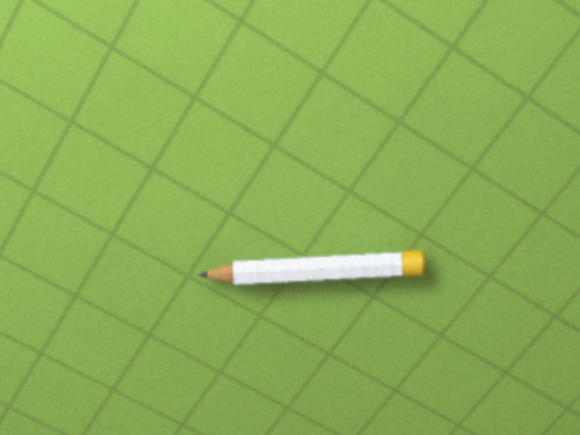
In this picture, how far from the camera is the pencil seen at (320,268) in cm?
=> 39 cm
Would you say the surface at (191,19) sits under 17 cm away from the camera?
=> Nope
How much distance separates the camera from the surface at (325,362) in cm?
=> 42 cm
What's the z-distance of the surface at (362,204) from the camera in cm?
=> 39 cm
